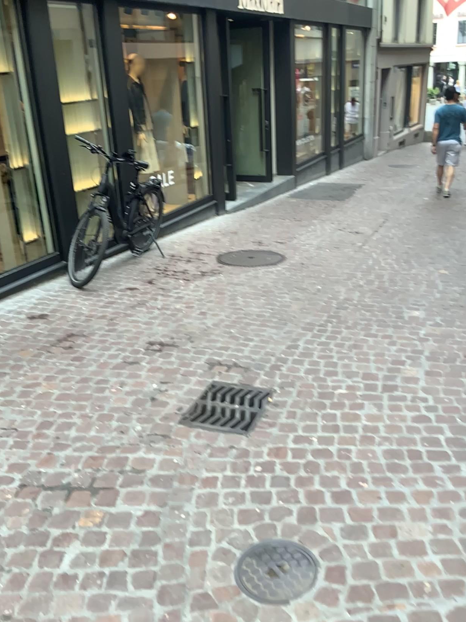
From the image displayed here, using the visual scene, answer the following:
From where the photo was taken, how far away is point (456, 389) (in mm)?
3285

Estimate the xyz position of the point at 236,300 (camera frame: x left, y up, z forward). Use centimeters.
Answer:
(-3, 8, 482)

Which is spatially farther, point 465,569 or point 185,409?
point 185,409

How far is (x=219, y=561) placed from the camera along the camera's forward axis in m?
2.19

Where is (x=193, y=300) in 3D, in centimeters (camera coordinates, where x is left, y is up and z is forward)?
(31, 8, 484)

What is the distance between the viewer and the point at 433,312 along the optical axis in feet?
14.5

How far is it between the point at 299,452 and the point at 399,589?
875mm

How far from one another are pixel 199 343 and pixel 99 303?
3.89 ft

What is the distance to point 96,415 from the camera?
3.20m

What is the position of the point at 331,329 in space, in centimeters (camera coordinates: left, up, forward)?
(-68, -13, 421)

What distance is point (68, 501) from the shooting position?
254 cm

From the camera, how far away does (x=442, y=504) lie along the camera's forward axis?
2.40 metres

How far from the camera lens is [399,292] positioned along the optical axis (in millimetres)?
4864

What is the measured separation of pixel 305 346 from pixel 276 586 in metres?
2.06

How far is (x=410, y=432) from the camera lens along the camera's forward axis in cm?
290

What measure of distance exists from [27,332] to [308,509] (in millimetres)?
2655

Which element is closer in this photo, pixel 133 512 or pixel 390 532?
pixel 390 532

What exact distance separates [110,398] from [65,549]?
1.17m

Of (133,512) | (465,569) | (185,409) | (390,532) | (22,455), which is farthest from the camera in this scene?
(185,409)

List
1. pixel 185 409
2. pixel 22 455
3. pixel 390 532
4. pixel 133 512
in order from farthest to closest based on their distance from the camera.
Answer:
1. pixel 185 409
2. pixel 22 455
3. pixel 133 512
4. pixel 390 532

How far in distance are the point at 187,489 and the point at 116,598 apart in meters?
0.60

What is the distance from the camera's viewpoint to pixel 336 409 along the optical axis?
3.17 meters

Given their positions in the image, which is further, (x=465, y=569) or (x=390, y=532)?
(x=390, y=532)
